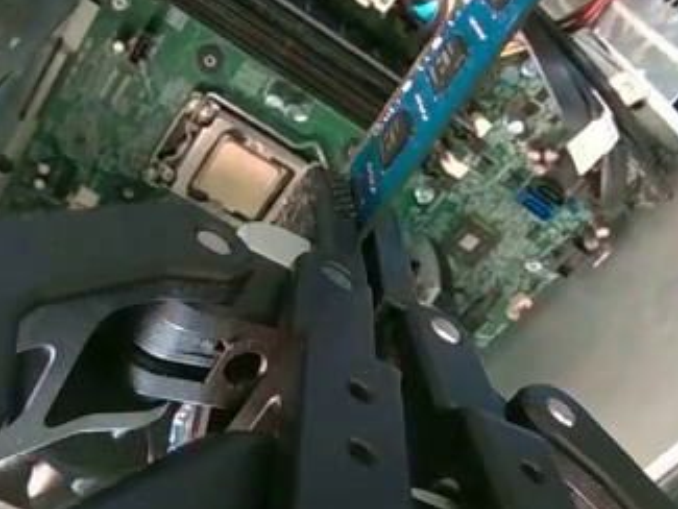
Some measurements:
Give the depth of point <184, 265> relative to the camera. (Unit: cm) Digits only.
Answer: 10.8
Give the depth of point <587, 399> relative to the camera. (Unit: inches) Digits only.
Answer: 13.9
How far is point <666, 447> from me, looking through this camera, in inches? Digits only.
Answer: 11.9
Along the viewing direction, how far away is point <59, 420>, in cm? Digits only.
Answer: 10.3
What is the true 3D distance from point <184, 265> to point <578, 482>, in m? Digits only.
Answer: 0.061
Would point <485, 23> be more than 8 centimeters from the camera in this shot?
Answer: yes
